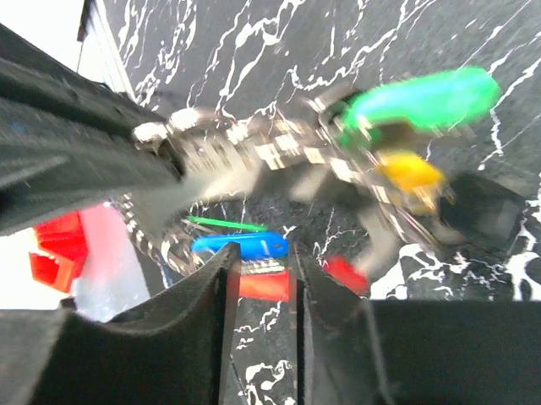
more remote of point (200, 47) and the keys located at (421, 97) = Point (200, 47).
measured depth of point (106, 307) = 608 mm.
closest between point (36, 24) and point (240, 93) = Point (240, 93).
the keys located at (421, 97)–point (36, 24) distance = 675 mm.
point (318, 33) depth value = 233 mm.
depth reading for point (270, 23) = 268 mm.
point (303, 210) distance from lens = 249 mm.
